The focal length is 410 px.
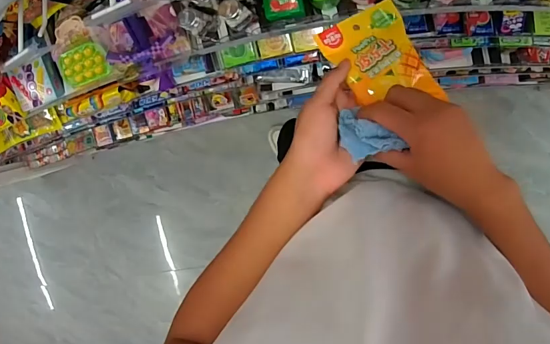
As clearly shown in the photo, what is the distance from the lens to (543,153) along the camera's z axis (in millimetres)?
1224

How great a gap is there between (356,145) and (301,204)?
0.081 metres

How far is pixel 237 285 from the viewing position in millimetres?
401

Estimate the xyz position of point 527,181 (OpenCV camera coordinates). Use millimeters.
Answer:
(915, -8, 1296)

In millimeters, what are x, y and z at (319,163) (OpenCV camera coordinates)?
(43, -9, 401)

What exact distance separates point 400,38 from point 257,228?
0.252m

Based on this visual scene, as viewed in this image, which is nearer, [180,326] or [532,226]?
[532,226]

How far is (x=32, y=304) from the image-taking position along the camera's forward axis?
6.214 feet

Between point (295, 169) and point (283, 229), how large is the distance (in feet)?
0.200

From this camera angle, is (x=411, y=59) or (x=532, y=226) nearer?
(x=532, y=226)

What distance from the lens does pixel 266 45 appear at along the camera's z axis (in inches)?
29.15

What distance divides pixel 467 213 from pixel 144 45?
50.7cm

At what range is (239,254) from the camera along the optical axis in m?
0.411

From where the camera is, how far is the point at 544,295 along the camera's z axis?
342 mm

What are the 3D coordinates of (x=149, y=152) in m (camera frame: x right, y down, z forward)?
(-0.488, -0.088, 1.563)

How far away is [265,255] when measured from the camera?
1.329ft

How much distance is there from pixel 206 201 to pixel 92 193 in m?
0.579

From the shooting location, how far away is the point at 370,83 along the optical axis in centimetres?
42.0

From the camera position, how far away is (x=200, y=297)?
1.340 ft

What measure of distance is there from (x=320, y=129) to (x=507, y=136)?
123.5 cm
